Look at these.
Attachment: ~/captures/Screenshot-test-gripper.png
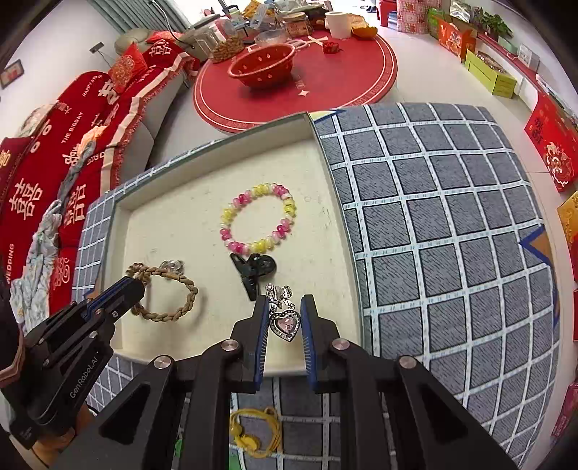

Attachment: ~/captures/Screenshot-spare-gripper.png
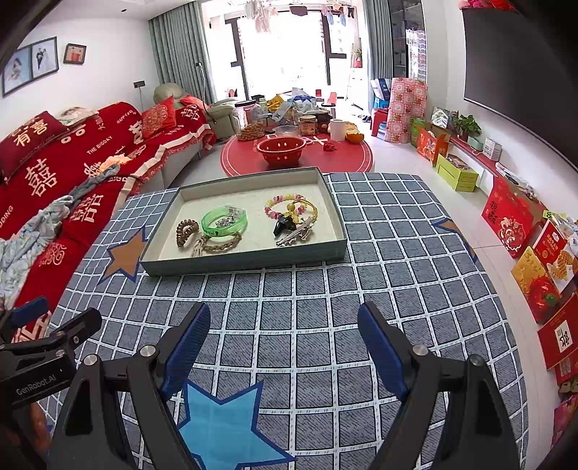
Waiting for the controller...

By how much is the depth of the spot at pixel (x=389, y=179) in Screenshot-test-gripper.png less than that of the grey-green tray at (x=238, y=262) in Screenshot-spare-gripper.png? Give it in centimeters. 10.6 centimetres
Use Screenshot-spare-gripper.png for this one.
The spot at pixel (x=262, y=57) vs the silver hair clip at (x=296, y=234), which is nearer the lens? the silver hair clip at (x=296, y=234)
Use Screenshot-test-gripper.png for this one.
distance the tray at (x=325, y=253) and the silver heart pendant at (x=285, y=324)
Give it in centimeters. 7.2 centimetres
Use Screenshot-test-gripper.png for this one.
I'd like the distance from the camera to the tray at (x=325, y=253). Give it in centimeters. 17.1 centimetres
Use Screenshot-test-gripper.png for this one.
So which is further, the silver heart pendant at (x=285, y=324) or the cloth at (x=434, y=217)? the cloth
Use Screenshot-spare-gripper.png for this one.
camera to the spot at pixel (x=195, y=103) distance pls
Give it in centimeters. 201.8 centimetres
